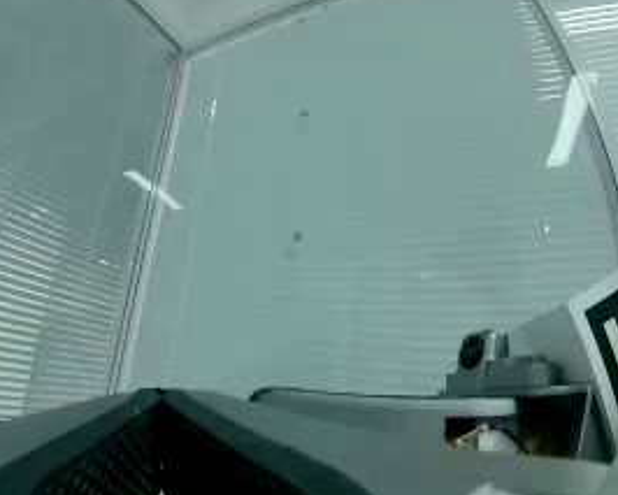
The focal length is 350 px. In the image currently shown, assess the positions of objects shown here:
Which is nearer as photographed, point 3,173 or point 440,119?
point 3,173

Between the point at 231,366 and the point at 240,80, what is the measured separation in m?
0.873

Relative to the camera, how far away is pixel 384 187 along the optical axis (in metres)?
0.827

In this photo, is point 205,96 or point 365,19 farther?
point 205,96

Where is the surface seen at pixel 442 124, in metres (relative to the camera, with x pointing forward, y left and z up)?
(0.824, -0.317, 0.271)

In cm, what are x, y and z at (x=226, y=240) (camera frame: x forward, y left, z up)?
(91.1, 21.1, 1.7)

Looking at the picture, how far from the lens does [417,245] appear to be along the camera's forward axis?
772mm

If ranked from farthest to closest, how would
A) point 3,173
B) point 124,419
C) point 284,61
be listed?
point 284,61 → point 3,173 → point 124,419

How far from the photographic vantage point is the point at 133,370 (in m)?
0.875

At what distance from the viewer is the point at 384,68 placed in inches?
35.91

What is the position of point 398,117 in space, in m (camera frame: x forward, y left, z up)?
(0.863, -0.227, 0.305)

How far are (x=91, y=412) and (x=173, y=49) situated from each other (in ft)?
4.596

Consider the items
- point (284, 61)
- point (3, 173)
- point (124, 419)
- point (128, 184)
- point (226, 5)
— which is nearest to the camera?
point (124, 419)

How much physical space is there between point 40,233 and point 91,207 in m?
0.175

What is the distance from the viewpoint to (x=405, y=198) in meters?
0.806

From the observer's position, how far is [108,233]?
0.853 meters

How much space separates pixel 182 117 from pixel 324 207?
630 mm

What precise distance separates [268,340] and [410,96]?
67.2 centimetres

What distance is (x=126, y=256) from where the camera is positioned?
92.1 cm

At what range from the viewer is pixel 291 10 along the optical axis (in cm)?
107.4

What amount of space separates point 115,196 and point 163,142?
29.7cm

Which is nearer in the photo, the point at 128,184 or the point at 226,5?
the point at 128,184

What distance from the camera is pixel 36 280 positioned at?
63.6 centimetres
